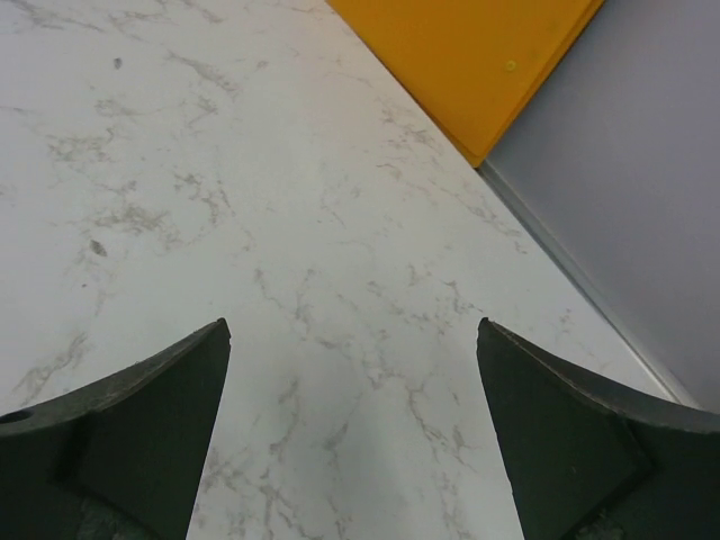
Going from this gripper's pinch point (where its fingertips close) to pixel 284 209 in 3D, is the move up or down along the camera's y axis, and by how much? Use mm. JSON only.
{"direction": "up", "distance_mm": 62}

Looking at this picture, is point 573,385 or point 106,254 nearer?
point 573,385

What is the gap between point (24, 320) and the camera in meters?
0.219

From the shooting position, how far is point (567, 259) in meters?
0.362

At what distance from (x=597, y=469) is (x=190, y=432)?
94mm

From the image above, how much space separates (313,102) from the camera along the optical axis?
0.363 m

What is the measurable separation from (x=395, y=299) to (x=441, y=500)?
11.4 centimetres

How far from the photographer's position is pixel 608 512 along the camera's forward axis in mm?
73

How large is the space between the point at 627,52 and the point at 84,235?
367mm

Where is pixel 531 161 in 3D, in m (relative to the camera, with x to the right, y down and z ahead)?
(0.154, -0.097, 0.387)

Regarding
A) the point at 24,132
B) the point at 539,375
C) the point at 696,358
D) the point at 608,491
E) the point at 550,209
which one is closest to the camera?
the point at 608,491

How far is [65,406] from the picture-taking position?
8.0 centimetres

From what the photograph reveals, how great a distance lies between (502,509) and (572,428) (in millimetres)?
166

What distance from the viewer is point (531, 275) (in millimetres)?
312

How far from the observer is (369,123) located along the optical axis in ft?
1.198

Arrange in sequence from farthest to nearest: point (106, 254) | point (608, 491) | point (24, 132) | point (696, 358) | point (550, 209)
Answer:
point (550, 209)
point (696, 358)
point (24, 132)
point (106, 254)
point (608, 491)

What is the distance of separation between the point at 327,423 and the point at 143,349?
0.102m

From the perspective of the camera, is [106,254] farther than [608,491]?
Yes

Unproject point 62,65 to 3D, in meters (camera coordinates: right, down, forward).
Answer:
(-0.219, -0.152, 0.323)

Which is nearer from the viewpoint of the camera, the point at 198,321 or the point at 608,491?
the point at 608,491

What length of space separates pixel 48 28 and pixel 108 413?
1.293 feet

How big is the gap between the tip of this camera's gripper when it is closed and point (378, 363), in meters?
0.106

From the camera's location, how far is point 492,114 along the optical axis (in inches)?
13.95

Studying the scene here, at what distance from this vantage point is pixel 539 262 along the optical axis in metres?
0.321

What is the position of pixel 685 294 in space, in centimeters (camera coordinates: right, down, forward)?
(24.0, 1.7, 31.8)

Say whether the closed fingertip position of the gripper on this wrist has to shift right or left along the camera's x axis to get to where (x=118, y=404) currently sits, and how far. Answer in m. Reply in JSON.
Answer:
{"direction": "left", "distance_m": 0.043}

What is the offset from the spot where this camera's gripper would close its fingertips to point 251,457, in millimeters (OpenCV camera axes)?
(-49, 68, 60)
